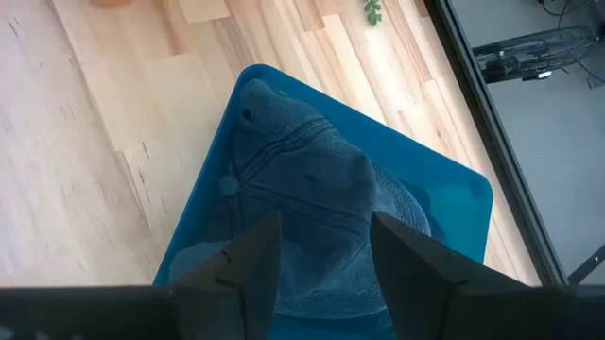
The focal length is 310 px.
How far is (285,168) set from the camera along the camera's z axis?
228 millimetres

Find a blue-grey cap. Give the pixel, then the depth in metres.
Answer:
[312, 227], 0.222 metres

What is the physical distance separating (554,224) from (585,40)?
4.289ft

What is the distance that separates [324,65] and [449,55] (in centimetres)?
18.8

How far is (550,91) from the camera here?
6.831ft

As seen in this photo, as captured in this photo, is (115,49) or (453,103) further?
(453,103)

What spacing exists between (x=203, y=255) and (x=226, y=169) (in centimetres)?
7.8

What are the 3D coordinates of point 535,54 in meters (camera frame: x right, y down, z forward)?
(0.890, -0.446, 1.149)

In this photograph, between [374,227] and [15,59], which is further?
[15,59]

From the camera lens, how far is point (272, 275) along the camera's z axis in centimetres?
8.5

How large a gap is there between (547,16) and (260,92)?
2.787 meters

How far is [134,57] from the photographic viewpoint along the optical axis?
25.7 centimetres

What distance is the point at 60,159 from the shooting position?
0.228 meters

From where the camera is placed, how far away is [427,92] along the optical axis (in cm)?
37.4

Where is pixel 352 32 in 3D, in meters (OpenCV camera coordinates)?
(0.058, -0.156, 0.342)

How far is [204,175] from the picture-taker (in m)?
0.204

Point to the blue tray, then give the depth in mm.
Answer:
(464, 204), 302 mm

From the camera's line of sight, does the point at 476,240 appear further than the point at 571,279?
No

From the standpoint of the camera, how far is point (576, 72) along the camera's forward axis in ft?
7.308
